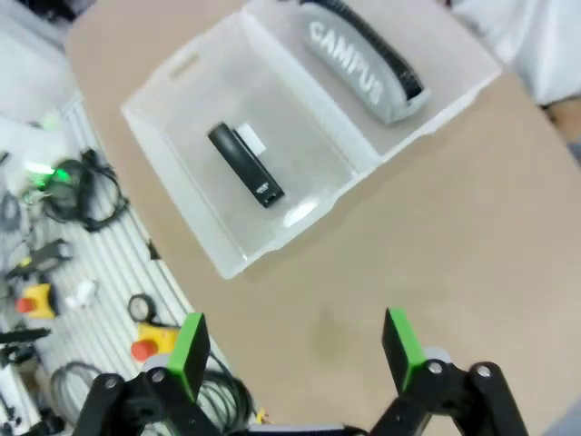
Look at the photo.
In real life, the stapler at (244, 163) is about twelve centimetres long.
The span of the stapler at (244, 163) from edge to edge is three centimetres.
The depth of the stapler at (244, 163) is thirty-nine centimetres.
